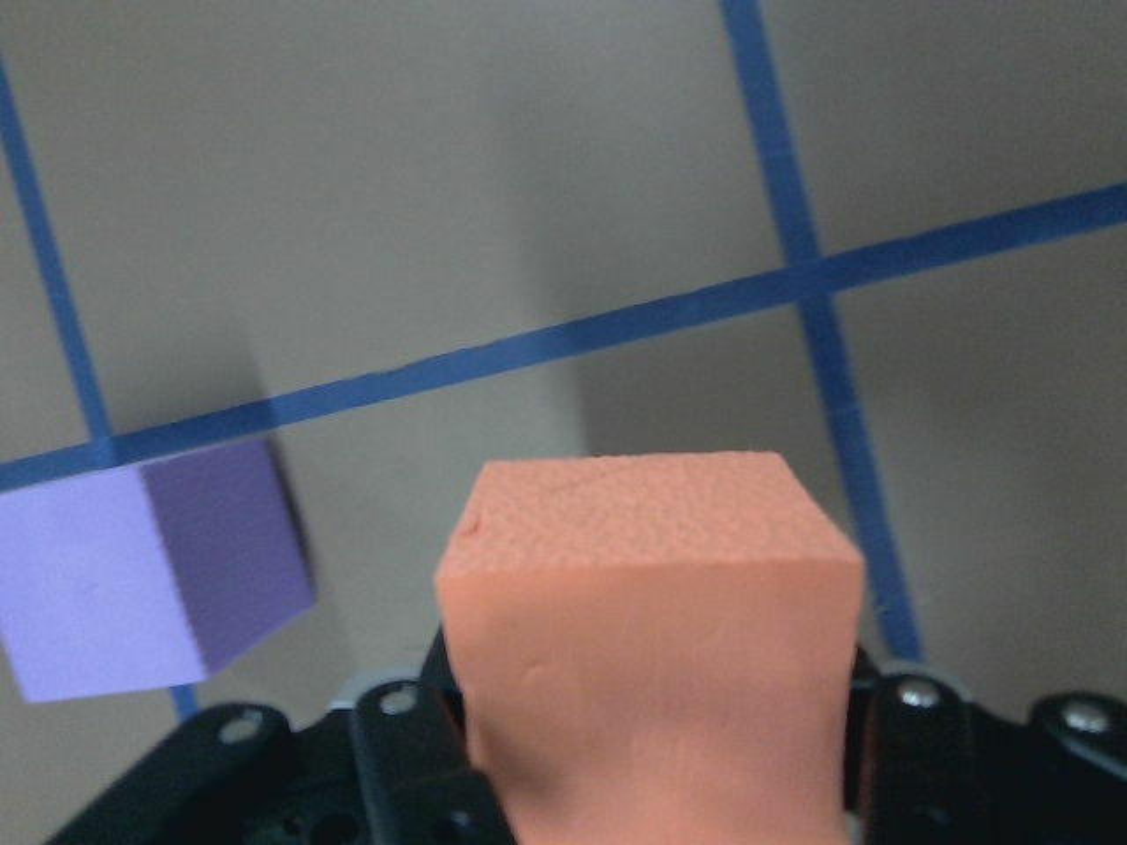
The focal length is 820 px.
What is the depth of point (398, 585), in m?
0.266
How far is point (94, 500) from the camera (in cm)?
21.3
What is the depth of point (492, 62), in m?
0.238
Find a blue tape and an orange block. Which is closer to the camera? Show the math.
Blue tape: pixel (828, 351), depth: about 22.7 cm
Orange block: pixel (652, 611), depth: about 11.0 cm
Depths: 11.0 < 22.7
Answer: orange block
